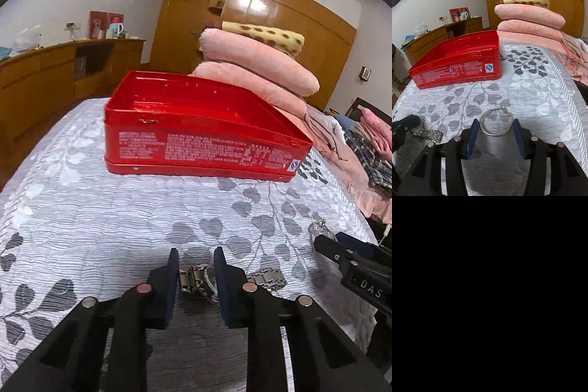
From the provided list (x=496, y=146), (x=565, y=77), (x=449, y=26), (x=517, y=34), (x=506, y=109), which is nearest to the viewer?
(x=496, y=146)

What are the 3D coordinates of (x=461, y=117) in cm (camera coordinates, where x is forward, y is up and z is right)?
(14.7, -3.1, -4.8)

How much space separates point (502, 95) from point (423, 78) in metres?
0.199

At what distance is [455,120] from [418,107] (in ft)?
0.395

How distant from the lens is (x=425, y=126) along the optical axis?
140 millimetres

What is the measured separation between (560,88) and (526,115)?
10.9cm

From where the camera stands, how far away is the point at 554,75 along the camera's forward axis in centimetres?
18.2

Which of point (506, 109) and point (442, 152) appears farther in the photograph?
point (506, 109)

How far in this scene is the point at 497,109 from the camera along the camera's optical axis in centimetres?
14.6

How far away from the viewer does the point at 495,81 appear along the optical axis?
19.1 cm

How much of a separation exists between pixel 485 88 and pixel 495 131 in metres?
0.090

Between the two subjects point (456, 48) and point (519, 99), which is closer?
point (519, 99)

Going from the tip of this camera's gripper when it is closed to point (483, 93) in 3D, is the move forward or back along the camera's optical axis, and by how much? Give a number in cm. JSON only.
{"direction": "forward", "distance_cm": 4.4}

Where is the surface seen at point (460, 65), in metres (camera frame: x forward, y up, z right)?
(0.165, 0.063, -0.058)

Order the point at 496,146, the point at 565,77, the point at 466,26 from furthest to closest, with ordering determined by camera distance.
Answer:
the point at 466,26, the point at 565,77, the point at 496,146

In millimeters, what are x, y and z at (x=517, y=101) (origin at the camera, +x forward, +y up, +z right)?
(151, -6, 46)

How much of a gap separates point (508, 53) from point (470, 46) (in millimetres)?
172

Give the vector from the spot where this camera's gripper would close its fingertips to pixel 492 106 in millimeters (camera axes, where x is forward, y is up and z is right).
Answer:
(24, 24, -6)

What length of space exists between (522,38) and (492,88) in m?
0.623

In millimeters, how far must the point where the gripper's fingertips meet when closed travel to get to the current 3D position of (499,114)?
17

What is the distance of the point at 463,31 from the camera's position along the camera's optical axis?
1.728 m

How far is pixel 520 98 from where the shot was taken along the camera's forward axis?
154mm

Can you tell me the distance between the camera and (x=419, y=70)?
0.167 m

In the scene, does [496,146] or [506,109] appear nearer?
[496,146]

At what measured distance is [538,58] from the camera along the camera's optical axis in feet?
0.778

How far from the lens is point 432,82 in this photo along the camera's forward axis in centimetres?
19.8

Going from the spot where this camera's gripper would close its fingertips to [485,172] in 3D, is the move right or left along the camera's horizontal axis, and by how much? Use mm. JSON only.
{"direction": "left", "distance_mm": 17}
